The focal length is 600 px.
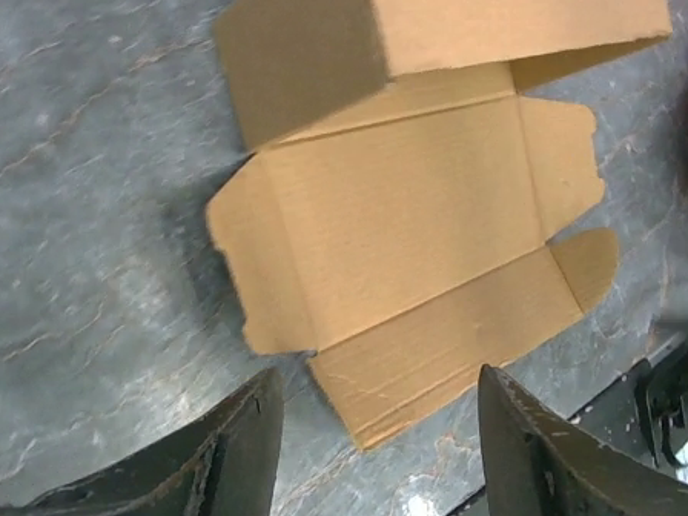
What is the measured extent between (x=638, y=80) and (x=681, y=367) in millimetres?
217

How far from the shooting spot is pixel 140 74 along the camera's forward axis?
0.751 feet

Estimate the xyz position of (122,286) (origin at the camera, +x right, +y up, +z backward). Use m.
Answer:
(-0.079, -0.011, -0.221)

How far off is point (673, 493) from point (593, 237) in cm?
32.0

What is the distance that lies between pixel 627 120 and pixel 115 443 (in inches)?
15.14

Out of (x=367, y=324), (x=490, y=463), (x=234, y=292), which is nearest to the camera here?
(x=490, y=463)

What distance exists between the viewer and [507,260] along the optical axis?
13.40 inches

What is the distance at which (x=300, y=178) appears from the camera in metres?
0.27

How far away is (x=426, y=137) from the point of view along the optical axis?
1.010 ft

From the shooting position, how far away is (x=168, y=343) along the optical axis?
230 millimetres

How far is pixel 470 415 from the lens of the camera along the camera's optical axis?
0.32m

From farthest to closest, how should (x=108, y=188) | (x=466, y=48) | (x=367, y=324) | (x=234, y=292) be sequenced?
(x=367, y=324), (x=234, y=292), (x=108, y=188), (x=466, y=48)

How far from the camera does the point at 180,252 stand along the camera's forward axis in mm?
234

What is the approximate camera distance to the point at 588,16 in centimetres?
23.4

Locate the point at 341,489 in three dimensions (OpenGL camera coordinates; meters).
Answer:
(-0.001, -0.107, -0.271)

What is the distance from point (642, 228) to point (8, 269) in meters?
0.40

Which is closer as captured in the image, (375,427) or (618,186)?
(375,427)

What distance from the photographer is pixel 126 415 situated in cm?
22.0

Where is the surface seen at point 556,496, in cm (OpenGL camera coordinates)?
(2.8, -3.2, -7.6)

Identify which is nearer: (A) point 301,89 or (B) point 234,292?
(A) point 301,89

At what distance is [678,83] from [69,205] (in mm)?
453

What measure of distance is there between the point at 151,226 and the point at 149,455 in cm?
14.9

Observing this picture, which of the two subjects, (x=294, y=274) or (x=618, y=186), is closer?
(x=294, y=274)
